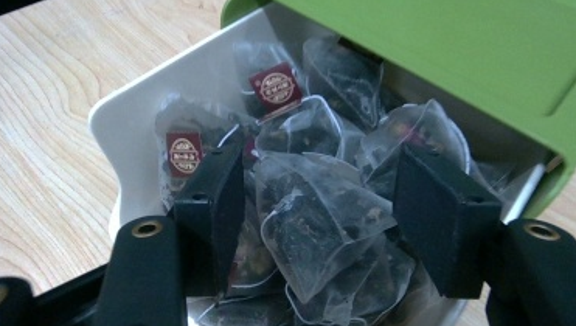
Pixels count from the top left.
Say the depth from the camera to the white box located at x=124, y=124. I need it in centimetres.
13.7
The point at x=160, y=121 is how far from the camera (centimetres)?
14.4
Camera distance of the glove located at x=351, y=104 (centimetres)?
Not in view
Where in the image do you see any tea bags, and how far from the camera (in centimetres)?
x=323, y=216, 10.3 centimeters
